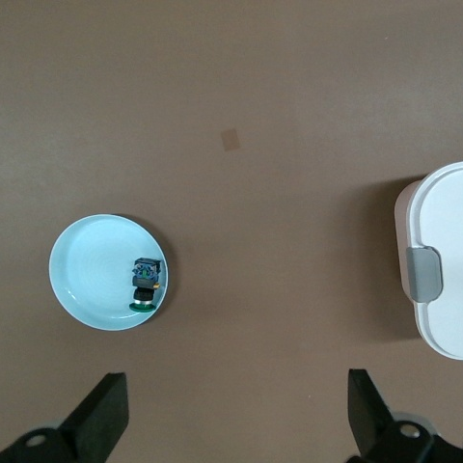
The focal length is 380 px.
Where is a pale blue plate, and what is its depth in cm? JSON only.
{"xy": [94, 255], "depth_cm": 58.5}
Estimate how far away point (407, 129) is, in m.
0.55
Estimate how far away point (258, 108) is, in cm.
54.6
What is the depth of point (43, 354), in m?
0.61
